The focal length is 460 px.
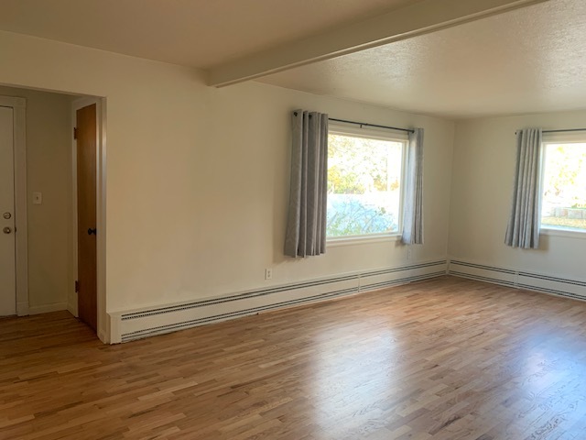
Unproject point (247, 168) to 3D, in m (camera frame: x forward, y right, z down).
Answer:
(4.64, -0.45, -0.52)

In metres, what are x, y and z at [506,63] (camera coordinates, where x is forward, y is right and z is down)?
(3.58, 1.65, -1.21)

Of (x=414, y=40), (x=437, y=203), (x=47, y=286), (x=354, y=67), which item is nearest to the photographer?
(x=414, y=40)

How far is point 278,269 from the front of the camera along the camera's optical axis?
5.01 meters

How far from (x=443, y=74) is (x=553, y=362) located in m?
2.54

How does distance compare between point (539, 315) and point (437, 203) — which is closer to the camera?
point (539, 315)

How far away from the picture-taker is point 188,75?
4.13 meters

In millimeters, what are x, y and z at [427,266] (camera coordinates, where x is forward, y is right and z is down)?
(6891, 1995, 688)

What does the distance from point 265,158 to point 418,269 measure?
126 inches

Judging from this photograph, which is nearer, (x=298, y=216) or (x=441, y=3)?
(x=441, y=3)

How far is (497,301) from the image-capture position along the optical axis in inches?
224

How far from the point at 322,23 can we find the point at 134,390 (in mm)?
2652

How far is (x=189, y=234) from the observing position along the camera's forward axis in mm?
4289

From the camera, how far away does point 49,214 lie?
466cm

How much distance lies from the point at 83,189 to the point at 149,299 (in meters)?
1.23

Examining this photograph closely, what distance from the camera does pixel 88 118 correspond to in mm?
4164

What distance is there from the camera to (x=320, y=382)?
3250 millimetres

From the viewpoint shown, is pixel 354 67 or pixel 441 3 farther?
pixel 354 67

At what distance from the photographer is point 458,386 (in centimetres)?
325

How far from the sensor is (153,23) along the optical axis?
2936 millimetres

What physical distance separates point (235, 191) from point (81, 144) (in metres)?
1.51

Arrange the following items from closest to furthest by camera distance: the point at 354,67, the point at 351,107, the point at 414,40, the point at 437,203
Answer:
the point at 414,40
the point at 354,67
the point at 351,107
the point at 437,203

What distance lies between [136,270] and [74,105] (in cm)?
181
